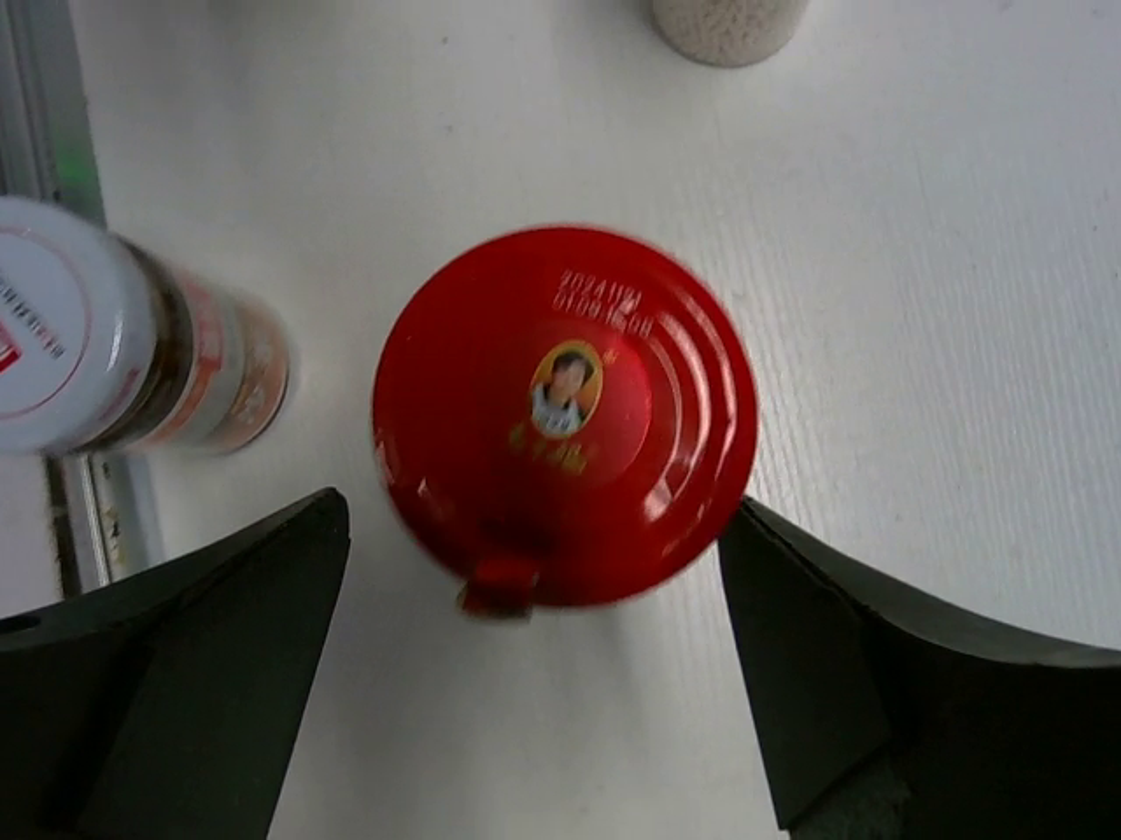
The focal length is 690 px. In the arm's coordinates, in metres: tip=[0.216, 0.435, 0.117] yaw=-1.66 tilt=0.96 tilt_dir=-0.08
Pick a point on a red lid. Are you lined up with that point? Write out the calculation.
Red lid: at (564, 412)
Where the gripper would land, going straight down: (532, 506)
Gap right in the image: about 0.008 m
Gap up in the image: about 0.017 m
Image right, in the arm's axes = (cos(yaw), sin(yaw)) = (cos(-1.66), sin(-1.66)) = (-0.089, -0.996)
Image up, in the arm's axes = (-sin(yaw), cos(yaw)) = (0.996, -0.089)
Move = gap right * image right + gap up * image up = 0.008 * (-0.089, -0.996) + 0.017 * (0.996, -0.089) = (0.016, -0.009) m
Target = tip + move = (0.216, 0.435) + (0.016, -0.009) = (0.232, 0.426) m
Distance to move = sqrt(0.016^2 + (-0.009)^2) = 0.018 m
Lined up (within 0.02 m)? 0.018 < 0.02, so yes
